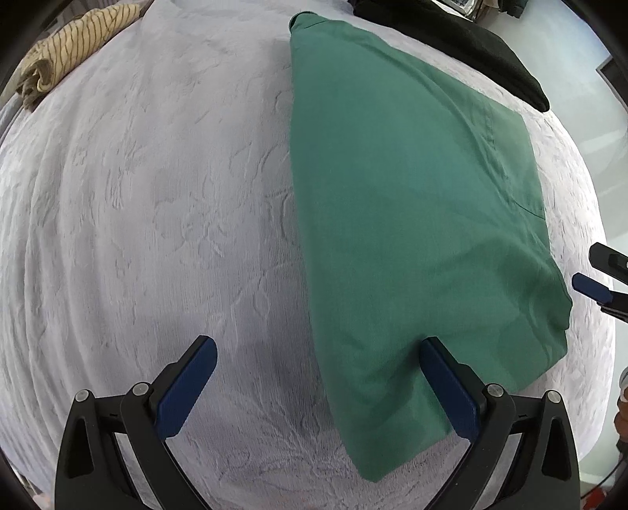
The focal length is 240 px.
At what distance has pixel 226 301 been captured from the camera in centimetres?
12.4

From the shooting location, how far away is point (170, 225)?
13.0cm

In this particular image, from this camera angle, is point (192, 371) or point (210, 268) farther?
point (210, 268)

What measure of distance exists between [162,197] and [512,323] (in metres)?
0.252

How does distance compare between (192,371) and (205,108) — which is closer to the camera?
(192,371)

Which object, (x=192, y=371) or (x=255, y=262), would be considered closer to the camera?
(x=192, y=371)

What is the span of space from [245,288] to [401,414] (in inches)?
4.27

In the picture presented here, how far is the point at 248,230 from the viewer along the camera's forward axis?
0.436 feet

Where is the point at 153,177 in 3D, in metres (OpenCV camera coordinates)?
(-0.113, -0.064, 0.137)

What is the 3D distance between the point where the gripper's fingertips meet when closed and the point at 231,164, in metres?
0.115

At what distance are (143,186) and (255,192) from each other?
8.7 centimetres

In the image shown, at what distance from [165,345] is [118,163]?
15.3cm

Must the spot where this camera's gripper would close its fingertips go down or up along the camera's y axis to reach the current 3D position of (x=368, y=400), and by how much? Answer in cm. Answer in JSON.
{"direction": "down", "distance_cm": 3.0}

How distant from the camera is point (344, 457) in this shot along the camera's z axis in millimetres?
112

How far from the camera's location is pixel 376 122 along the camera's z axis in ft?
0.381

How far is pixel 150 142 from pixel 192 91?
6.2cm

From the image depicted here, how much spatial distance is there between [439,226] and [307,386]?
0.113 meters

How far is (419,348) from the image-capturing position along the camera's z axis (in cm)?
11.2

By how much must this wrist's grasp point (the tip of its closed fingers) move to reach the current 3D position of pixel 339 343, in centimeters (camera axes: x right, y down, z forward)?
(1.2, -0.1, -2.5)

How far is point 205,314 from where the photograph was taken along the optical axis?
122mm

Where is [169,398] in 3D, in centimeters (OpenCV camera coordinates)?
(-5.0, 4.6, 6.6)

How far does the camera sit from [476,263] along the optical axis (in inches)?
4.88

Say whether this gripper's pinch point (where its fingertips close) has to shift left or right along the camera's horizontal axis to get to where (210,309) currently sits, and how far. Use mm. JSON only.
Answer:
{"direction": "left", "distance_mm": 55}

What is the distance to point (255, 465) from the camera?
106 mm

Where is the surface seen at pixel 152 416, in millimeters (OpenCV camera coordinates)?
(-52, 48, 55)
